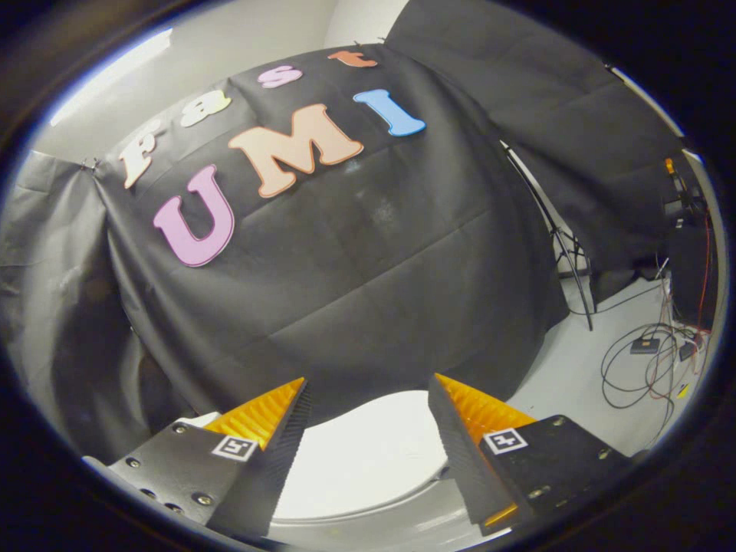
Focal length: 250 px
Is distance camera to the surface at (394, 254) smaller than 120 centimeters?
Yes.
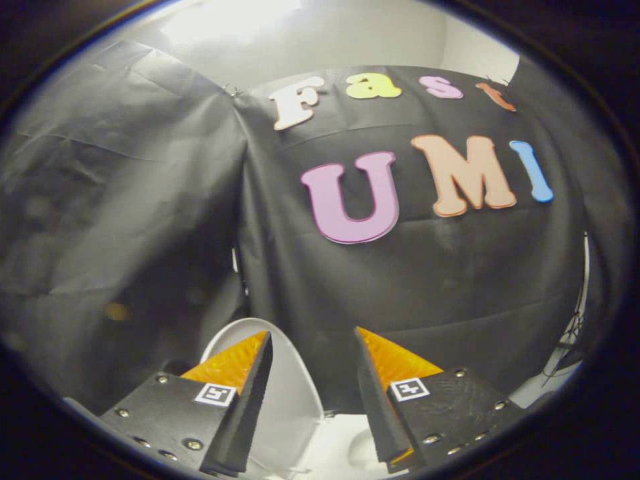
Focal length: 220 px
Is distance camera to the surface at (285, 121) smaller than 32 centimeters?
No.
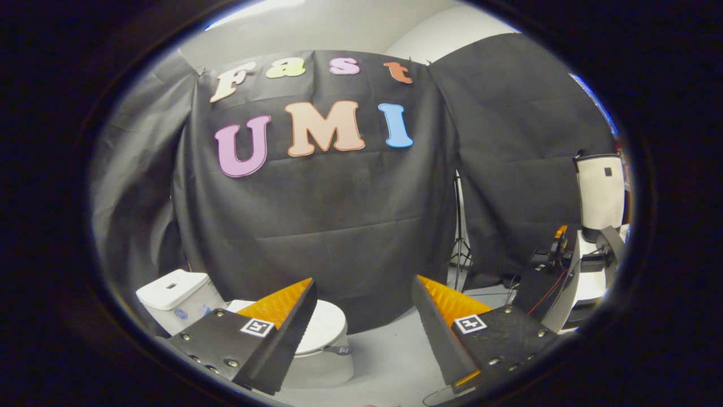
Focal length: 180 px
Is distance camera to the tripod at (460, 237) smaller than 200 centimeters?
Yes.
